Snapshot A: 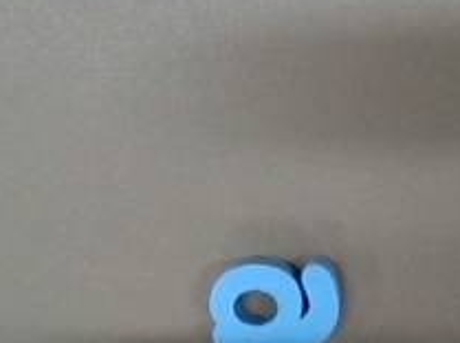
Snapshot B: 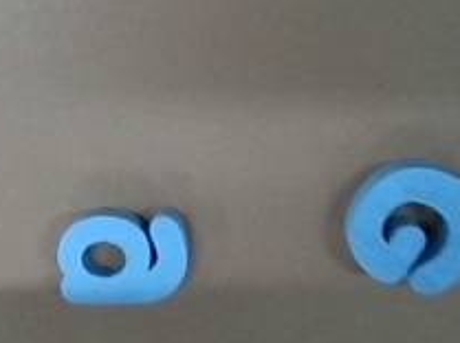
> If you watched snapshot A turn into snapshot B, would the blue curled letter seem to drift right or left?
left
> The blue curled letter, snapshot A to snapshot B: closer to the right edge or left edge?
left edge
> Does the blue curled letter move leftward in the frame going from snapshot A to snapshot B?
yes
